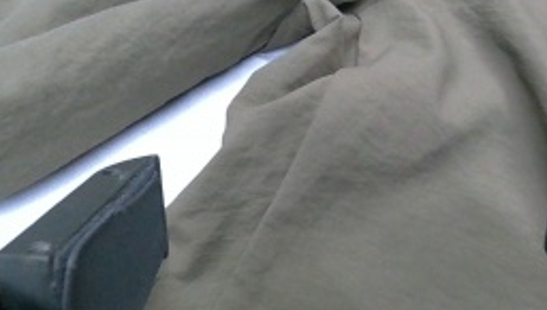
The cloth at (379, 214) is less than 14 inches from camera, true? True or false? true
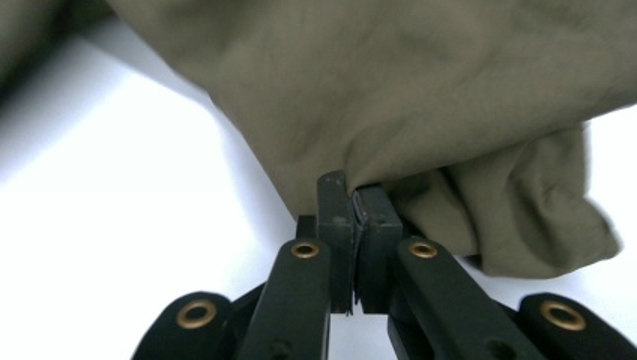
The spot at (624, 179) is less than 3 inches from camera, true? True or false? false
